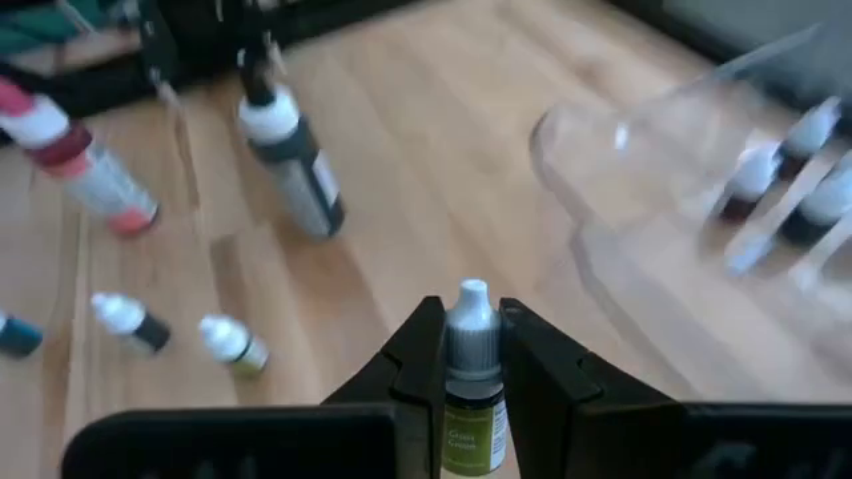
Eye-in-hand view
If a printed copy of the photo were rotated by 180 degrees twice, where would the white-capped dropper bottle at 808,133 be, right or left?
right
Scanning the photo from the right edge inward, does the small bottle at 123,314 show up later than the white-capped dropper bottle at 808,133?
yes
